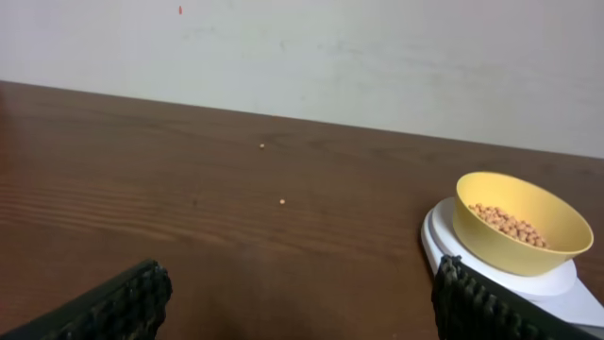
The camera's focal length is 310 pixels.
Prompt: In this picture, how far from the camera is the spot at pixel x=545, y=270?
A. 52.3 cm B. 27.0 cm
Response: B

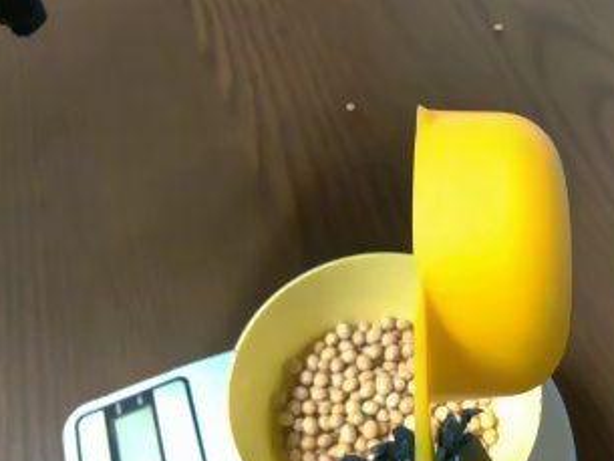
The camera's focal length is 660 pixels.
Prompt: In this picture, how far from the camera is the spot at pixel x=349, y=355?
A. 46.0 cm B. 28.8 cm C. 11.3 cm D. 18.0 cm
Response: B

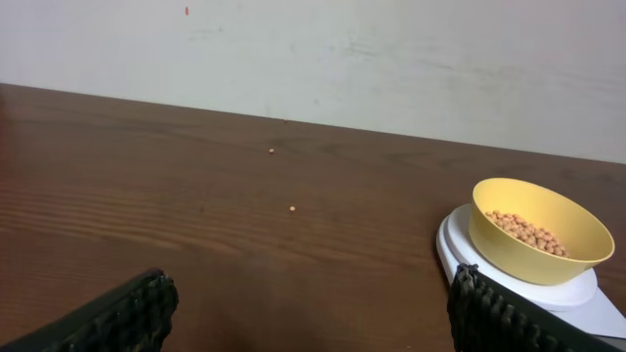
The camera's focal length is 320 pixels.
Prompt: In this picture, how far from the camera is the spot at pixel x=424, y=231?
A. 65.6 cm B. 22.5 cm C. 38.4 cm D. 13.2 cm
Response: C

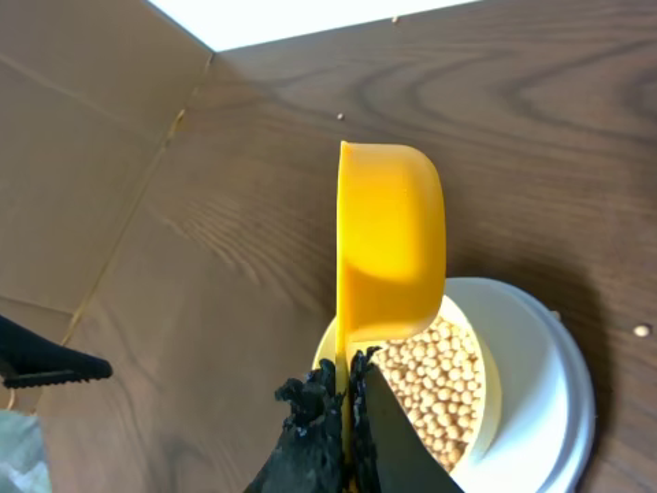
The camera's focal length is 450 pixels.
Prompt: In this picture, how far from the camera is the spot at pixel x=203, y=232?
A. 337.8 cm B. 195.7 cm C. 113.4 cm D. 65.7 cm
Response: D

